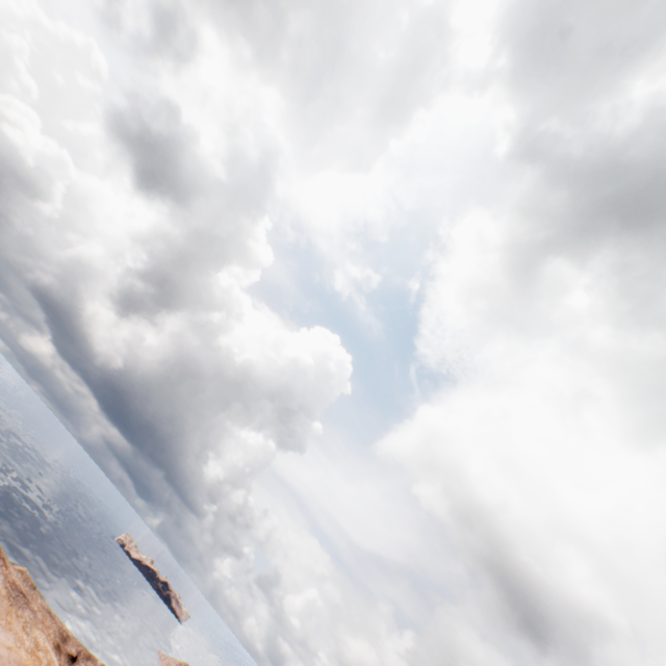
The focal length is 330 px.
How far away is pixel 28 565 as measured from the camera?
202 ft

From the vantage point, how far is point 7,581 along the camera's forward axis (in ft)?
87.3

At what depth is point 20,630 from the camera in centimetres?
2534

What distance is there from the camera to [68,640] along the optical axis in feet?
114

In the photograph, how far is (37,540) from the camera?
7306 cm

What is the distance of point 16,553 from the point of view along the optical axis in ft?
199

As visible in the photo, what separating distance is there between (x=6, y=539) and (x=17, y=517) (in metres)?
13.7

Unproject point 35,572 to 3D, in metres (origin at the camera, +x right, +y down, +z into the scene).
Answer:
(-55.48, 44.79, 62.19)

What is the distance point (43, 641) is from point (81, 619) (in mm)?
54585

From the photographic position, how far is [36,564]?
6481 cm

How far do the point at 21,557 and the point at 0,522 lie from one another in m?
8.20

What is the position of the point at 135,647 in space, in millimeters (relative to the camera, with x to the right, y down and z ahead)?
(-46820, 74739, 79062)

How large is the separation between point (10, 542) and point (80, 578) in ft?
86.1

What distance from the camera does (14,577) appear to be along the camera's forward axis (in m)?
28.4

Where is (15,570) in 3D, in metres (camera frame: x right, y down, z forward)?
(-28.89, 21.61, 30.27)

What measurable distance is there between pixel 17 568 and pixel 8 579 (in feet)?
20.9

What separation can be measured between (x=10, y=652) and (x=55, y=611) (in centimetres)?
5284

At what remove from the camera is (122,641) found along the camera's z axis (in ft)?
245
